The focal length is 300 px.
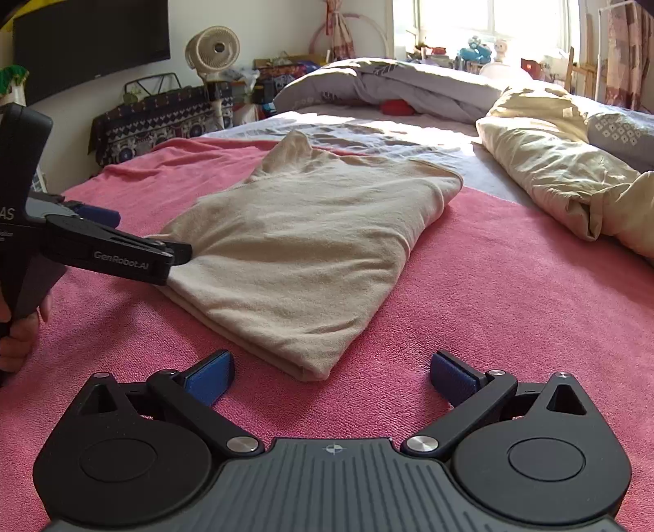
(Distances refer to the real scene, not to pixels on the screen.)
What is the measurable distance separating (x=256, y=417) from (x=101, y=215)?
0.680ft

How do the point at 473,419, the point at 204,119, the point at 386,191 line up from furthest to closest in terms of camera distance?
1. the point at 204,119
2. the point at 386,191
3. the point at 473,419

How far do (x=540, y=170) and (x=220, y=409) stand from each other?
0.427 metres

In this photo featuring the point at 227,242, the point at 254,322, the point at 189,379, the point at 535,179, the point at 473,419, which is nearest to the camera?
the point at 473,419

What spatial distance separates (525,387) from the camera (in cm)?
7.9

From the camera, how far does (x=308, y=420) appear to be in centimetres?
11.9

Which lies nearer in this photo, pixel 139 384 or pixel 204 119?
pixel 139 384

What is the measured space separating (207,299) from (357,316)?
0.276ft

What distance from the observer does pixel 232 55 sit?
113.4cm

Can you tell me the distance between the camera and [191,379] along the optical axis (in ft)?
0.294

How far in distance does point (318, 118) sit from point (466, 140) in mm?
391

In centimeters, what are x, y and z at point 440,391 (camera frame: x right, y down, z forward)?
(4.8, 4.9, 12.5)

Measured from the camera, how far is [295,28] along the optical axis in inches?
69.41

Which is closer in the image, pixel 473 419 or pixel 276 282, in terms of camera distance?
pixel 473 419

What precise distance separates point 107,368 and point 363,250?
6.60 inches

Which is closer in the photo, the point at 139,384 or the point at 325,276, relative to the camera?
the point at 139,384

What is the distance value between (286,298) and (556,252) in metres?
0.254

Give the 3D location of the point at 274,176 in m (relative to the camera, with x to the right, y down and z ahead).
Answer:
(-0.059, -0.105, 0.289)

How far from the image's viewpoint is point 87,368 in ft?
0.421

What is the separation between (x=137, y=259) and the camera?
0.504ft

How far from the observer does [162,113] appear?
113.5 centimetres

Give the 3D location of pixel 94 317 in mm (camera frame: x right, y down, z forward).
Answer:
(-163, 24, 161)

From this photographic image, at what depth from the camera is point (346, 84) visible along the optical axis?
842mm
